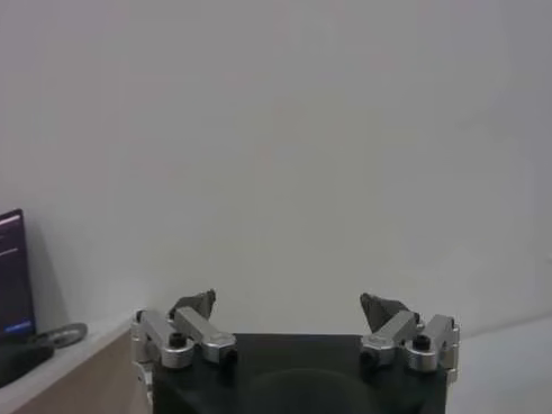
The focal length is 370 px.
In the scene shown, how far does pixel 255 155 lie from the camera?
66.4 centimetres

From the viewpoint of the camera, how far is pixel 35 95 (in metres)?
0.73

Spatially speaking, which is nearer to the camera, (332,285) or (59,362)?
(59,362)

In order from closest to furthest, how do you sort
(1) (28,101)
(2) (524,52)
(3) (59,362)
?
(3) (59,362) < (2) (524,52) < (1) (28,101)

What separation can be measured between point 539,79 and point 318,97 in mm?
346

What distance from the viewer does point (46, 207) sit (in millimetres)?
744

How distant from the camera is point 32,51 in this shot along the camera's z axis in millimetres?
729

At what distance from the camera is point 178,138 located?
68.7 cm

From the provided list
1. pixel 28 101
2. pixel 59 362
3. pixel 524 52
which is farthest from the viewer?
pixel 28 101

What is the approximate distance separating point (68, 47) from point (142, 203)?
1.106ft

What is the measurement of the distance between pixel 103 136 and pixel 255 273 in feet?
1.29

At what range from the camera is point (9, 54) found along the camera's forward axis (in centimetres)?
73.8

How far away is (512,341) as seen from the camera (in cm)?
56.1

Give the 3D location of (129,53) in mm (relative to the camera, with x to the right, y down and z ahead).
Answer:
(-276, -289, 694)

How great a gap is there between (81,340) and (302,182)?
1.431 ft

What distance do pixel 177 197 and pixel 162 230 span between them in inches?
2.74

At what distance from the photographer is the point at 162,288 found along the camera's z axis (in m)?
0.71

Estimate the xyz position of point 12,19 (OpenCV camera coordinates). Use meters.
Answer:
(-0.526, -0.373, 0.731)

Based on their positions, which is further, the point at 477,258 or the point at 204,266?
the point at 204,266

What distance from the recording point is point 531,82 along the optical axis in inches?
22.87

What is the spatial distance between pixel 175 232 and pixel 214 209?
0.09 m

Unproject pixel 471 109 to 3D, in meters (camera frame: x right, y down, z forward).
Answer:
(0.318, -0.158, 0.598)

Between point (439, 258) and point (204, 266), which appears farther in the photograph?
point (204, 266)
